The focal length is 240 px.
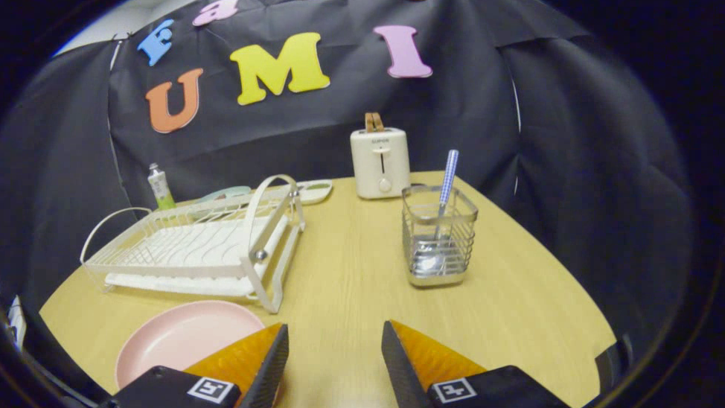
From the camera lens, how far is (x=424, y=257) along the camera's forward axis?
243 millimetres

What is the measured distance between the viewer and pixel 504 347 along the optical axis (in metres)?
0.15

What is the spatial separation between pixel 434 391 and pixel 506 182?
961 mm

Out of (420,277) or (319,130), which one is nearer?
(420,277)

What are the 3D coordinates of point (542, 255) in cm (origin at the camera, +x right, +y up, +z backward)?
(25.4, -6.8, -25.6)

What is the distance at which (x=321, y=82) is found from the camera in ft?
2.30

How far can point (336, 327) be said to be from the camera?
20.1cm

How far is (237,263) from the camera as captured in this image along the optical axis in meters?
0.20

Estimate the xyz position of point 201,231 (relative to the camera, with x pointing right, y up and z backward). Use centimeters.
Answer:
(-33.8, -5.6, -42.1)

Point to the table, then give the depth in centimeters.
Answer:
(347,272), 29.4 centimeters

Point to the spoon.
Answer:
[443, 205]

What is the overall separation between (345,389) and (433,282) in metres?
0.16

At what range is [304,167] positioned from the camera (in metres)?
0.80

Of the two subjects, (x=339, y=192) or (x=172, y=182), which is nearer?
(x=339, y=192)

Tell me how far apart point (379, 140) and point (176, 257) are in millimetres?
461

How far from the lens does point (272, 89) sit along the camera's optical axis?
69.8 centimetres

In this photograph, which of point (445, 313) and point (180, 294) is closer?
point (445, 313)

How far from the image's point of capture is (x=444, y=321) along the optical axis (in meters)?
0.20

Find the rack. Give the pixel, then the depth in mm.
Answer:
(194,246), 357 mm

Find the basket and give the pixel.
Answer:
[438,236]

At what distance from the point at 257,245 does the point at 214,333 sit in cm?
11.7
